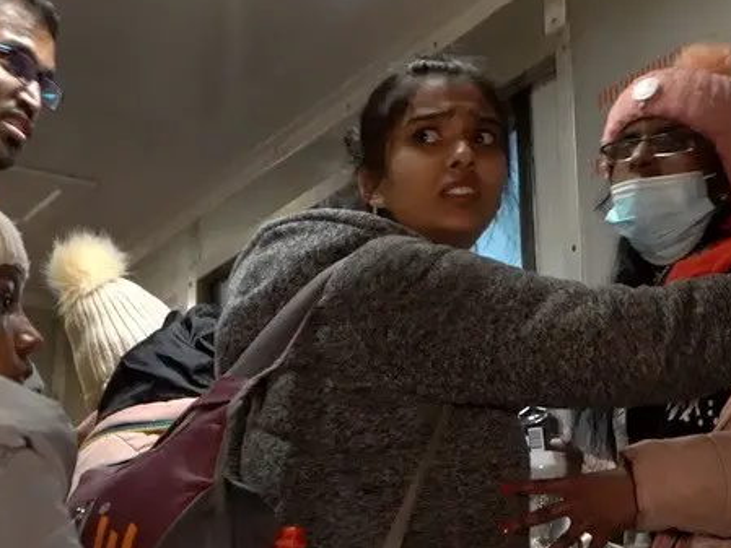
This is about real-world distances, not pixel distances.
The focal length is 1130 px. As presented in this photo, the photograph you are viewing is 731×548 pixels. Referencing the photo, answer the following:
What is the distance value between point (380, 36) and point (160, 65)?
55cm

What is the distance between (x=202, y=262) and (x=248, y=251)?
2.51 m

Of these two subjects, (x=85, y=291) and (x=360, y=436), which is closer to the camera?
(x=360, y=436)

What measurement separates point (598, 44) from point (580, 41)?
62 millimetres

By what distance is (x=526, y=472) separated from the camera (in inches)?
40.4

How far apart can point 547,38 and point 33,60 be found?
102cm

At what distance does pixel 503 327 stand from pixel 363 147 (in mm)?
481

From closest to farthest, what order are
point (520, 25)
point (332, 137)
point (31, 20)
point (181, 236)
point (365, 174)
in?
point (365, 174) < point (31, 20) < point (520, 25) < point (332, 137) < point (181, 236)

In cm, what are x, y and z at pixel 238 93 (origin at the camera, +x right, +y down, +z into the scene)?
(-33, -47, 294)

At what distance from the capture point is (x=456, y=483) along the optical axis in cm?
99

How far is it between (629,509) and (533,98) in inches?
60.0

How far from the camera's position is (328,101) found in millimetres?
2968

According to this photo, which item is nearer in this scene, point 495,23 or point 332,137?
point 495,23

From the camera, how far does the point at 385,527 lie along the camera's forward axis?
3.19 ft

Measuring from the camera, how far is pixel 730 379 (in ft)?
3.01

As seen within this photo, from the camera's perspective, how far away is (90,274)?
1991mm

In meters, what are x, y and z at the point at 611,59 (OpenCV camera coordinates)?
(0.46, -0.40, 2.12)

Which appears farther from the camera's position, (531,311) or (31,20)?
(31,20)

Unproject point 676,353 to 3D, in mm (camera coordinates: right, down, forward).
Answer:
(250, 64, 911)

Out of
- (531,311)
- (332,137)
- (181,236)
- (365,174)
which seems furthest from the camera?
(181,236)

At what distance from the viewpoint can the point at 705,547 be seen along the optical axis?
44.9 inches

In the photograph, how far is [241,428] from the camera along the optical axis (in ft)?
3.36

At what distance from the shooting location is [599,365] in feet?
3.02
